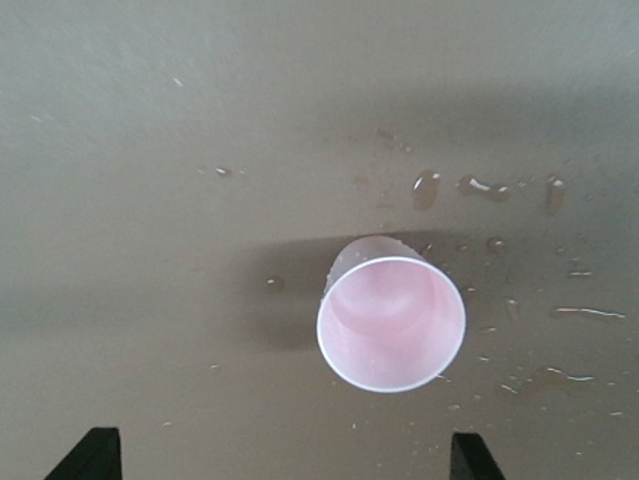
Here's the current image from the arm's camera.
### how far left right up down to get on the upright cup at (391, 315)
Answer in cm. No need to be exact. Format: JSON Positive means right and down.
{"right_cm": 6, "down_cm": 0}

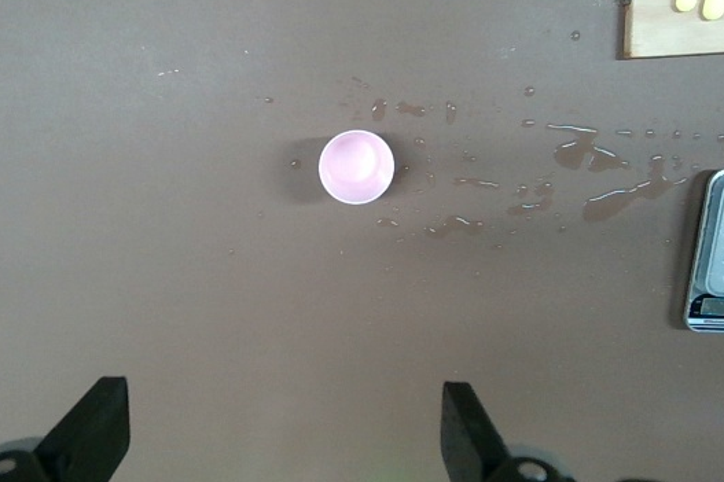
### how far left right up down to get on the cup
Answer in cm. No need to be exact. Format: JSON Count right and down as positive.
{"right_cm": 5, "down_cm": -7}

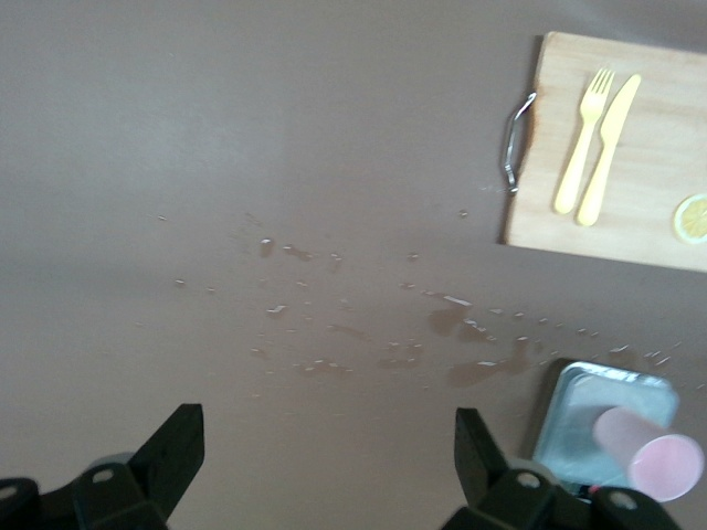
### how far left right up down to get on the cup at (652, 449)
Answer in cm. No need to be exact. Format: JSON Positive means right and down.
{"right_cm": 32, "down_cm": 15}

